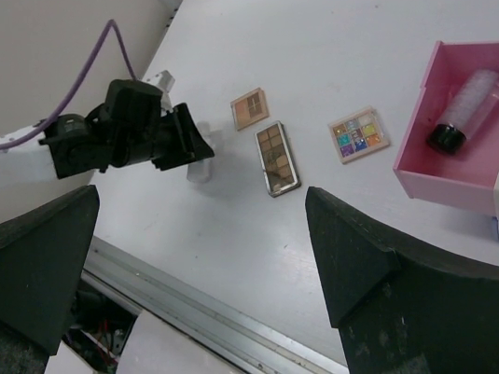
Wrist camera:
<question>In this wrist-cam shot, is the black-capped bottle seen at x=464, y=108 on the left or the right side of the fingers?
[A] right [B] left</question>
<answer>A</answer>
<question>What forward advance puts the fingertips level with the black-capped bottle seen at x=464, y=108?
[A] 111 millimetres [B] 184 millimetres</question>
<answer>B</answer>
